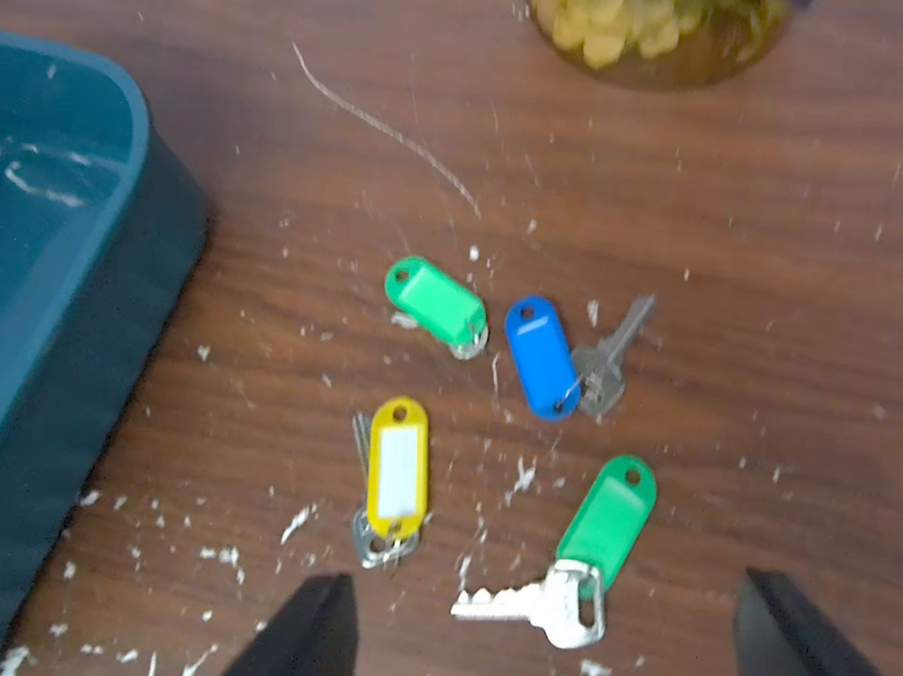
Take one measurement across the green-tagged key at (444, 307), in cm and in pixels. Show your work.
Physical span ≈ 5.3 cm
Edge pixels: (393, 265), (485, 342)
Apparent span = √((485 − 393)² + (342 − 265)²) = 120 px
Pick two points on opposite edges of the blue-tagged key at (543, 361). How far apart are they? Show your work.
Physical span ≈ 4.9 cm
Edge pixels: (524, 298), (562, 418)
Apparent span = √((562 − 524)² + (418 − 298)²) = 126 px
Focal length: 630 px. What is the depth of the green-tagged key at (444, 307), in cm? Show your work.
Depth = focal length × physical span ÷ apparent span = 630 × 5.3 ÷ 120 = 27.8 cm
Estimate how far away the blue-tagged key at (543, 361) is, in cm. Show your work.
Depth = focal length × physical span ÷ apparent span = 630 × 4.9 ÷ 126 = 24.5 cm
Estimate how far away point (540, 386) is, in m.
0.25
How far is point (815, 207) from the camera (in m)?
0.28
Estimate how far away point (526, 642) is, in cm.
22.1
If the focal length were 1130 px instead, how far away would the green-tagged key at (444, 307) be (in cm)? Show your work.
Depth = focal length × physical span ÷ apparent span = 1130 × 5.3 ÷ 120 = 49.9 cm
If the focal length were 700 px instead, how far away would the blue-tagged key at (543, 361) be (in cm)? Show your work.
Depth = focal length × physical span ÷ apparent span = 700 × 4.9 ÷ 126 = 27.2 cm
